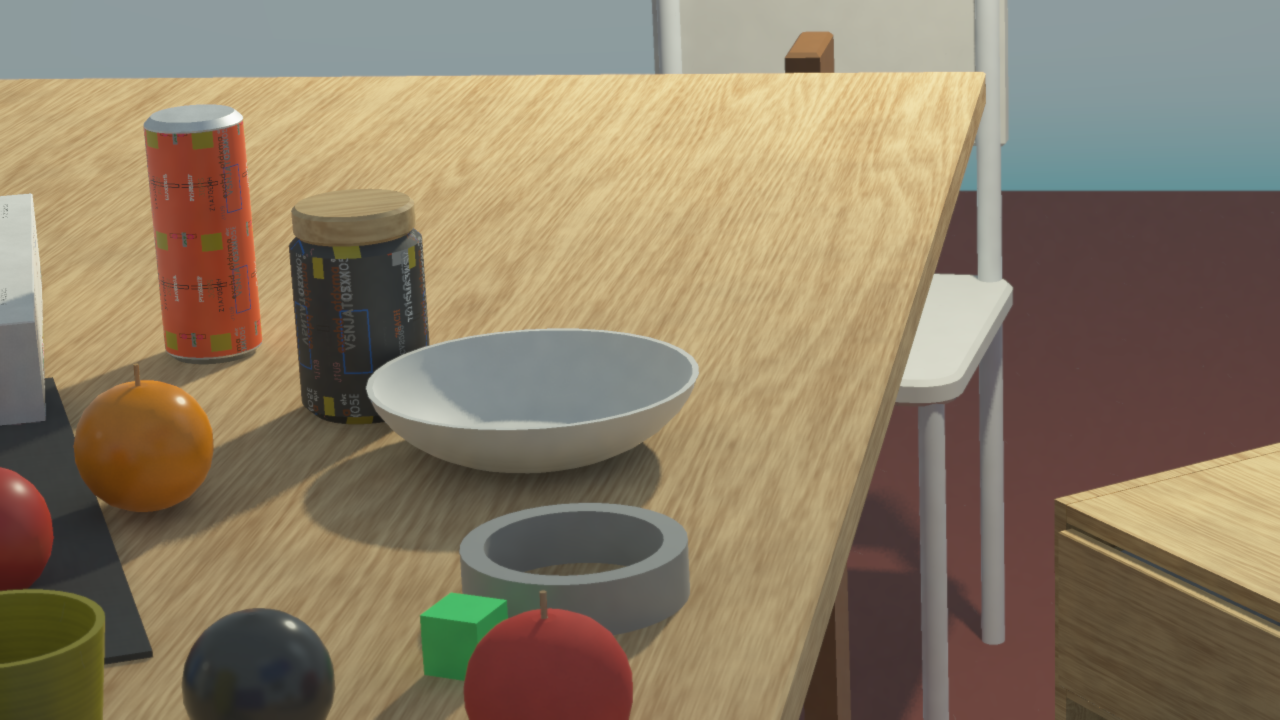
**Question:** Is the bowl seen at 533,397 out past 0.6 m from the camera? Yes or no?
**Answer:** Yes.

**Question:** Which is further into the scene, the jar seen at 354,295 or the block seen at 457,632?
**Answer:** jar

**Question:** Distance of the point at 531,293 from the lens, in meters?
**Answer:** 1.67

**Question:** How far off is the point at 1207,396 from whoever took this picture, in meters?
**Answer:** 4.41

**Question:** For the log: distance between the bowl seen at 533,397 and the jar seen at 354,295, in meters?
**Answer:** 0.10

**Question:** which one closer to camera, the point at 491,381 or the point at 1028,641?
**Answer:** point at 491,381

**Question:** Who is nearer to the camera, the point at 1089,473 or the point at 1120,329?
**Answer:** point at 1089,473

